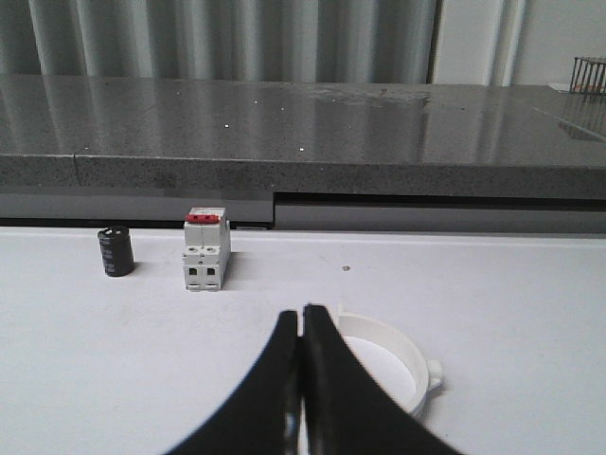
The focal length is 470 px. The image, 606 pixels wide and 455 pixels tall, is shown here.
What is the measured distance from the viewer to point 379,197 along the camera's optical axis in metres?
0.60

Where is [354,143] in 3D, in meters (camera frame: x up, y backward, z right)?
(0.097, -0.622, 0.073)

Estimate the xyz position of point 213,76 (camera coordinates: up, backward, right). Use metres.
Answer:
(0.357, -1.192, -0.220)

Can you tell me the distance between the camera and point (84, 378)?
362 mm

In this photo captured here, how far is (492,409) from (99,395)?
288 millimetres

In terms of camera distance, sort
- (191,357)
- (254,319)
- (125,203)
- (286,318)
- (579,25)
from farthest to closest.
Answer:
(579,25), (125,203), (254,319), (191,357), (286,318)

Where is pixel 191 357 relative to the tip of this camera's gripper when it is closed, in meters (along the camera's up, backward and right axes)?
(-0.084, -0.269, -0.092)

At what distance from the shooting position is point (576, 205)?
1.968ft

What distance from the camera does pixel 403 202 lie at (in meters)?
0.60

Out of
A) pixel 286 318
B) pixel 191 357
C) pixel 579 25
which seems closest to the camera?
pixel 286 318

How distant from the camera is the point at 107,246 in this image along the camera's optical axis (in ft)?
1.57

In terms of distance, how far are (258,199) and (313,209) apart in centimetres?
7.1

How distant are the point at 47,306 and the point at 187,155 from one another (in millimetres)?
219

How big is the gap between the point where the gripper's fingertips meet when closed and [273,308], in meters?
0.34

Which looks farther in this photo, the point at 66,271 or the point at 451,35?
the point at 451,35

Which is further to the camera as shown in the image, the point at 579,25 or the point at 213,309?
the point at 579,25

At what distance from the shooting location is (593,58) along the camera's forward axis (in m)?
1.04

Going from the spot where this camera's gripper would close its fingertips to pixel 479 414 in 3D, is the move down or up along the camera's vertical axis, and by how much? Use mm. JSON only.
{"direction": "down", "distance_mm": 109}

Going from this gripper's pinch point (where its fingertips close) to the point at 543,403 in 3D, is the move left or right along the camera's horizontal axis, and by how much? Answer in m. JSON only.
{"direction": "right", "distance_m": 0.177}

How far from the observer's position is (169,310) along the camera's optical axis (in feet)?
1.45

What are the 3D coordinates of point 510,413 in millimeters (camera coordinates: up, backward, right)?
(-141, -337, 151)

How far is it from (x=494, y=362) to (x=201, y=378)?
0.24 m

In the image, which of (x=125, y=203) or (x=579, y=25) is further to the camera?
(x=579, y=25)

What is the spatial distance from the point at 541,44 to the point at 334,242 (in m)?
0.81

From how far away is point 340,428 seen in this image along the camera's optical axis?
0.07 m

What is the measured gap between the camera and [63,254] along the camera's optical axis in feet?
1.76

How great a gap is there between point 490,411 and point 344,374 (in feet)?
1.01
